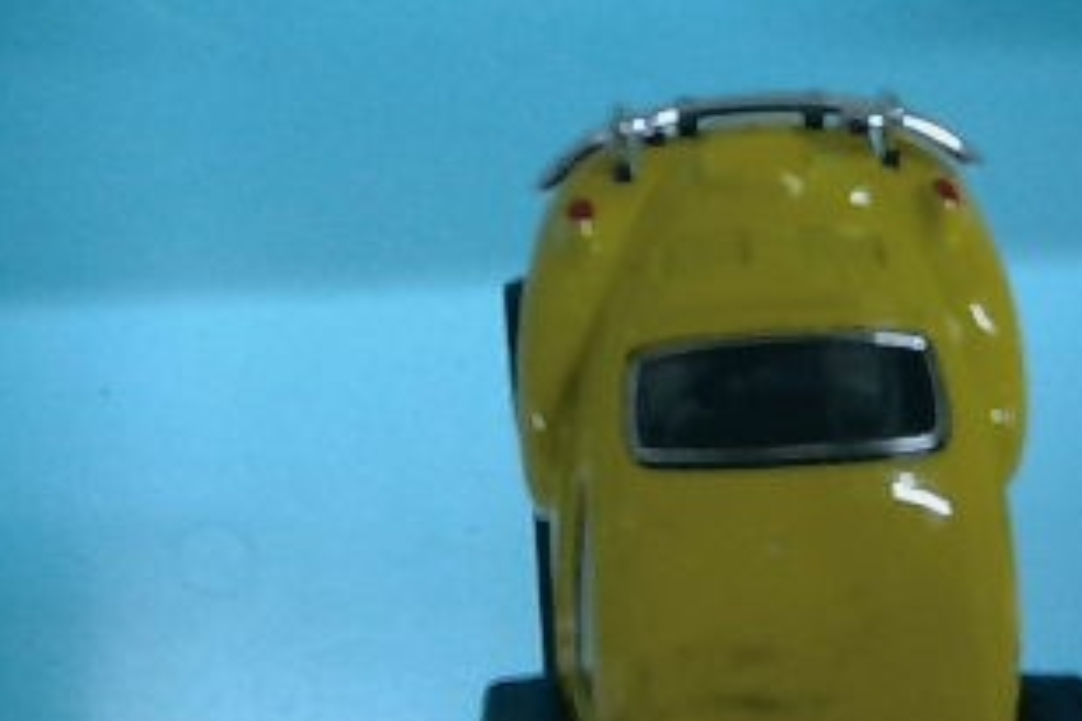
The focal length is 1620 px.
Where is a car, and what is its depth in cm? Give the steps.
Pixel: (761, 537)
Endpoints: (548, 576), (1017, 555)
Span in the image = √((1017 − 548)² + (576 − 555)²) = 469 px
Physical span ≈ 4.0 cm
Depth = focal length × physical span / span in the image = 1620 × 4.0 / 469 = 13.8 cm
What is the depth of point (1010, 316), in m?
0.143
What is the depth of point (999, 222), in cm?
28.1
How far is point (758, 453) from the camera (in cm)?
13.0
